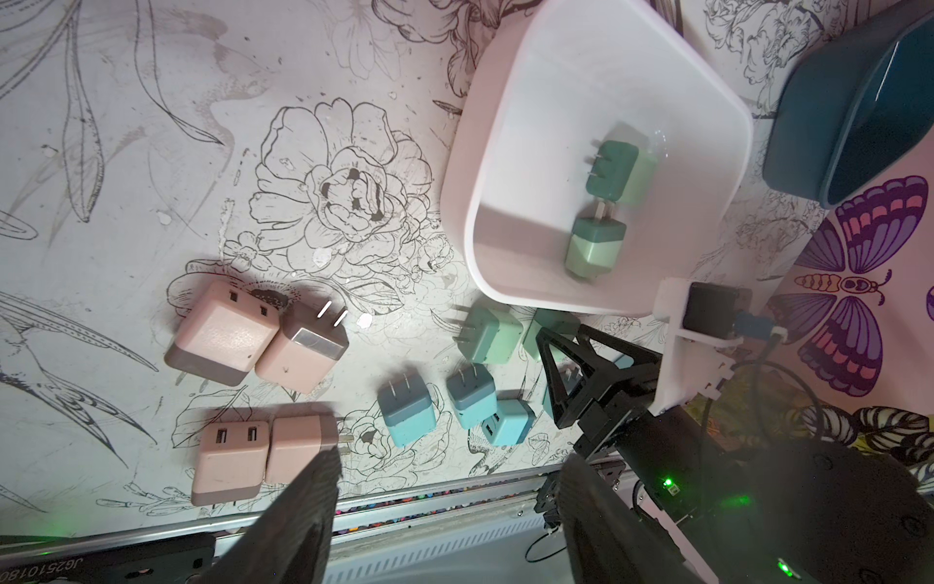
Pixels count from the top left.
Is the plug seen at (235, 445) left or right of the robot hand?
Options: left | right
left
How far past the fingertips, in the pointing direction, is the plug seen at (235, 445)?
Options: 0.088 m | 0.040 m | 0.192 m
0.088 m
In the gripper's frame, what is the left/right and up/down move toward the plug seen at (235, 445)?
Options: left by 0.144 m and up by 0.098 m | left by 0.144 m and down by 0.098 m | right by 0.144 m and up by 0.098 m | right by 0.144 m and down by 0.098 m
left by 0.144 m and down by 0.098 m
